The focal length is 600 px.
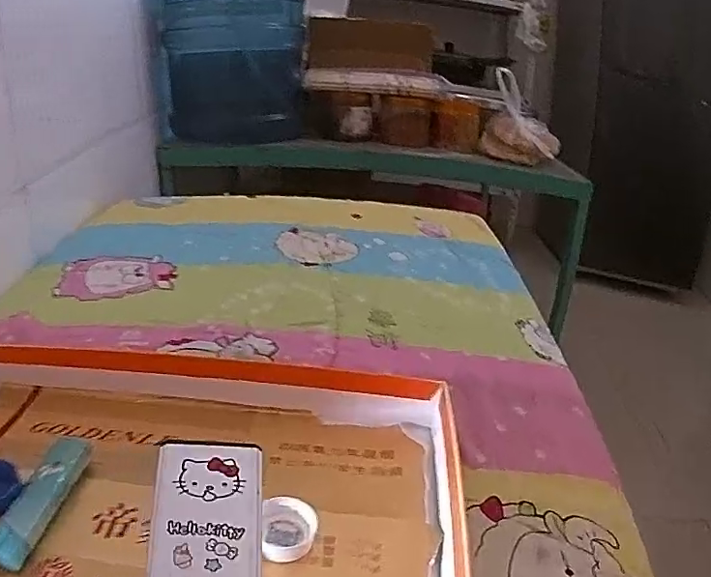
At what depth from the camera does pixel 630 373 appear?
5.107 ft

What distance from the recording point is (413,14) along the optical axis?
2159 mm

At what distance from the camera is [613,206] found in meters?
2.02

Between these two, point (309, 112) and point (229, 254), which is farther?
point (309, 112)

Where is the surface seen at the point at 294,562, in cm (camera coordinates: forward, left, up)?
(24.7, 2.5, -12.3)

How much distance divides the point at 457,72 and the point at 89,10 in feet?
5.42

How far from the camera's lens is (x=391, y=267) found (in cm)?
59.8

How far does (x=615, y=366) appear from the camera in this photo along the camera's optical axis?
5.183ft

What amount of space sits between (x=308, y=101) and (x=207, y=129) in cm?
20.1

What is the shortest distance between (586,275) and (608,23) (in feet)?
3.10

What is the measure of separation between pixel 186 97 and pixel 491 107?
23.76 inches

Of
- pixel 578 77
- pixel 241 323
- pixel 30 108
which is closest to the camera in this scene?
pixel 241 323

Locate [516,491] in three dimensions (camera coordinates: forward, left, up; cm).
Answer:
(31.9, -9.6, -10.9)

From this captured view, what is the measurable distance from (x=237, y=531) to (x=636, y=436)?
1.40 m

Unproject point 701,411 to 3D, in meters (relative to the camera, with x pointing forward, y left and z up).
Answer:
(1.443, -0.988, -0.256)

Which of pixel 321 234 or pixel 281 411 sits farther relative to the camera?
pixel 321 234

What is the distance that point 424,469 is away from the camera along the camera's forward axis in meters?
0.32

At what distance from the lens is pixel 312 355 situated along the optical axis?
0.42m

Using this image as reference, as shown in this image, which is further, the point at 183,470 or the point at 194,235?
the point at 194,235

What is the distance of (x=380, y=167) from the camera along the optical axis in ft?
3.56

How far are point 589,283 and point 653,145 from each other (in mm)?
583

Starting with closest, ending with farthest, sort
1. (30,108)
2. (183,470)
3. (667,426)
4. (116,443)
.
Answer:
(183,470)
(116,443)
(30,108)
(667,426)

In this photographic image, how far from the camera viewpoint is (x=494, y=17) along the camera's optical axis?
2.17m
